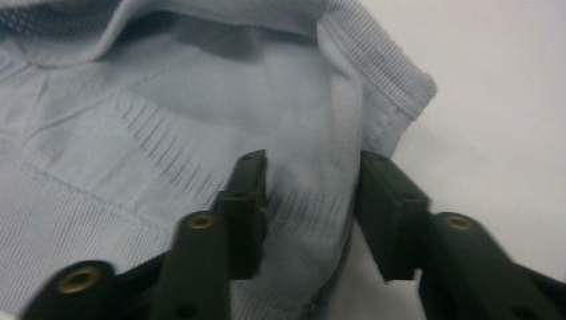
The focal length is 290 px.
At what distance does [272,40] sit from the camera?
0.16 m

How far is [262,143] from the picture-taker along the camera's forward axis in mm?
143

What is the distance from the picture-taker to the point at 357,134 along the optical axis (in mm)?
97

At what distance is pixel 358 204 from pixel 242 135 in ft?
0.25

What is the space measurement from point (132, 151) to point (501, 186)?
18.2 centimetres

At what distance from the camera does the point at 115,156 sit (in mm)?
143

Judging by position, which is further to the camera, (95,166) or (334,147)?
(95,166)

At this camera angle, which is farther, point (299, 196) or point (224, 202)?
point (299, 196)

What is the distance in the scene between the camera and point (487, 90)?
16.8cm

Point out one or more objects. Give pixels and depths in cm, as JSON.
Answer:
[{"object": "garment", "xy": [134, 100], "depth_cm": 16.6}]

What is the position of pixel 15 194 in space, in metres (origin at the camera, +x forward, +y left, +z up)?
(0.132, 0.122, -0.016)

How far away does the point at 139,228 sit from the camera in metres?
0.12

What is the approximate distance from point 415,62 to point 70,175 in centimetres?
20.0

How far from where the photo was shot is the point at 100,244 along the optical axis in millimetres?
113

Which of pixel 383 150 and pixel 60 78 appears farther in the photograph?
pixel 60 78

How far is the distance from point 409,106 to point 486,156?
7.7 cm

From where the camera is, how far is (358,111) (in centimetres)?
9.9

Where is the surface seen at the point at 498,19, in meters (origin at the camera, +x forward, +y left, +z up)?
(0.197, -0.148, 0.096)
